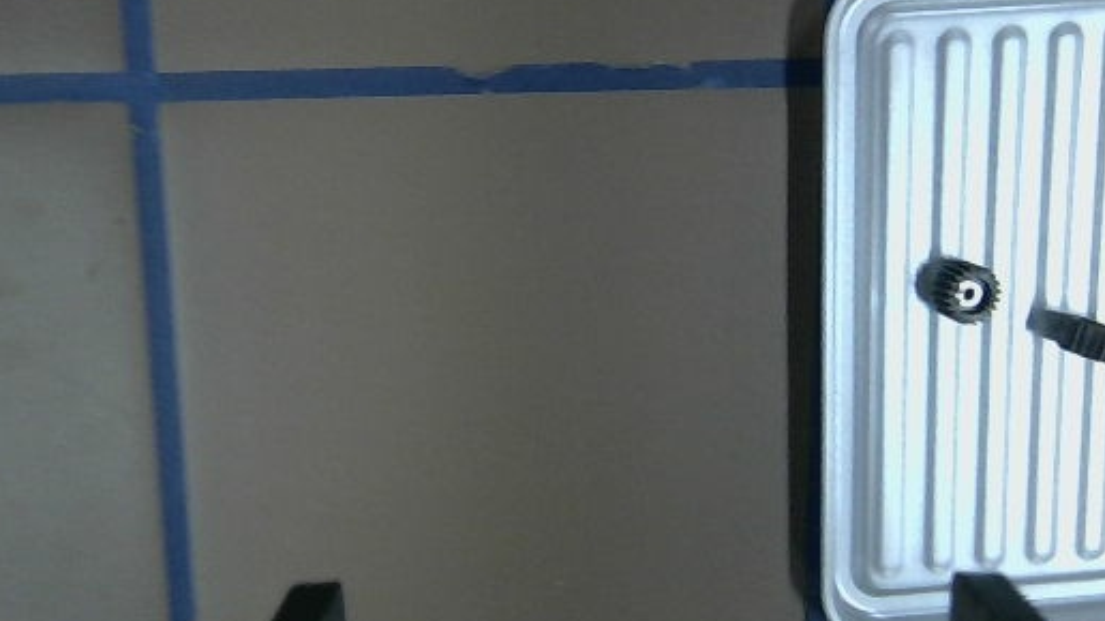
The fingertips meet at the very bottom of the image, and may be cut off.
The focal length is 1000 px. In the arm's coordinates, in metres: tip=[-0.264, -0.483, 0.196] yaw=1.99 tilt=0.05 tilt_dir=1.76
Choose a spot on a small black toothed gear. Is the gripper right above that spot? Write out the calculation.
Small black toothed gear: at (964, 290)
Going straight down, the gripper lands at: (574, 330)
Gap right in the image ≈ 0.141 m
Gap up in the image ≈ 0.012 m
Image right, in the arm's axes = (cos(yaw), sin(yaw)) = (cos(1.99), sin(1.99)) = (-0.407, 0.913)
Image up, in the arm's axes = (-sin(yaw), cos(yaw)) = (-0.913, -0.407)
Move = gap right × image right + gap up × image up = 0.141 × (-0.407, 0.913) + 0.012 × (-0.913, -0.407) = (-0.068, 0.124) m
Target = tip + move = (-0.264, -0.483) + (-0.068, 0.124) = (-0.332, -0.359) m
Distance to move = √((-0.068)² + 0.124²) = 0.141 m
Lined up (within 0.02 m)? 0.141 ≥ 0.02, so no
